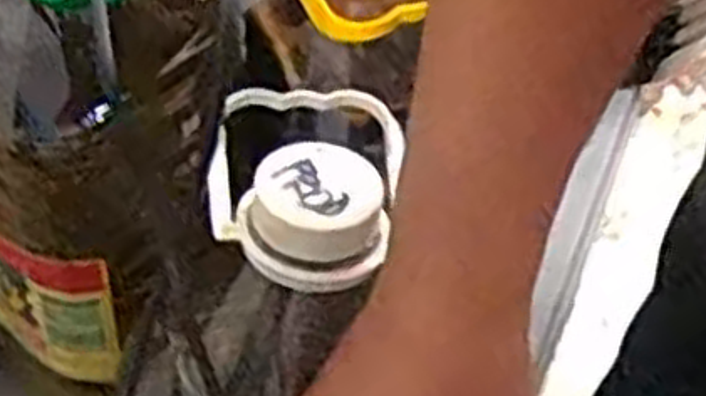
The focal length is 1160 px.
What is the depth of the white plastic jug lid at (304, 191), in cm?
47.0
